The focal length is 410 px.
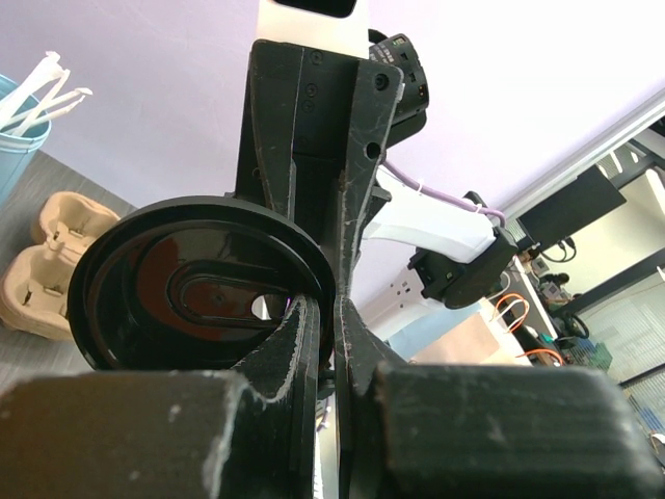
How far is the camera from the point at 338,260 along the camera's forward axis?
169mm

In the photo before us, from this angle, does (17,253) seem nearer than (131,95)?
Yes

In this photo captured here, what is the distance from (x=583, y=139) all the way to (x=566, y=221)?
0.757 ft

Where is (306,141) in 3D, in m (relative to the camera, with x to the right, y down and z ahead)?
(-0.013, -0.052, 0.194)

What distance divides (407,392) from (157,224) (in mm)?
111

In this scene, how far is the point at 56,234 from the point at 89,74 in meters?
0.27

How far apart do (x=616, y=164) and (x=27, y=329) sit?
6659 mm

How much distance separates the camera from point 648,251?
14.062ft

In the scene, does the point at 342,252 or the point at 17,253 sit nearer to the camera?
the point at 342,252

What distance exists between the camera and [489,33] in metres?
0.66

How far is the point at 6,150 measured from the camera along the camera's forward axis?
1.402ft

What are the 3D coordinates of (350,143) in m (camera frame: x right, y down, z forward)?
(0.008, -0.049, 0.187)

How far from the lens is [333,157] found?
0.641ft

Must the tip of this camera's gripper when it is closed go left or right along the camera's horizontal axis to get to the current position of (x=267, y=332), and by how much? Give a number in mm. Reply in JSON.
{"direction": "left", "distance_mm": 23}

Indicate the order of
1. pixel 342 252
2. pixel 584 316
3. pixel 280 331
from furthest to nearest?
pixel 584 316 → pixel 342 252 → pixel 280 331

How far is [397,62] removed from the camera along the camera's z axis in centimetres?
27.1

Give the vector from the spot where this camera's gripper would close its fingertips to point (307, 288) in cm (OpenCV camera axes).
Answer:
(-0.6, -0.5, -0.1)

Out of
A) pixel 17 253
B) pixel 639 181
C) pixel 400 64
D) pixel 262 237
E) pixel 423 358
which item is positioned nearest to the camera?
pixel 262 237

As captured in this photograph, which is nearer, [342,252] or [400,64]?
[342,252]

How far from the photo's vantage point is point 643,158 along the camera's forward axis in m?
5.21

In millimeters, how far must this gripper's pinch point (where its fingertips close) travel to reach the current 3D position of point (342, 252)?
29

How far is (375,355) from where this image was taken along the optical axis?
0.09 m

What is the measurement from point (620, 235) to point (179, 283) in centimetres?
552.8

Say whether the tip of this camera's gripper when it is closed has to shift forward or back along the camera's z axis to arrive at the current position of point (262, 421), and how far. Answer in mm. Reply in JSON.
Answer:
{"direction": "back", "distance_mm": 104}

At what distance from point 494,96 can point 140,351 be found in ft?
2.44

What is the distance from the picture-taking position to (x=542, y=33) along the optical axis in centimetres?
66.6

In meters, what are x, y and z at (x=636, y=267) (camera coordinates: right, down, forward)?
(3.082, 0.163, 4.103)
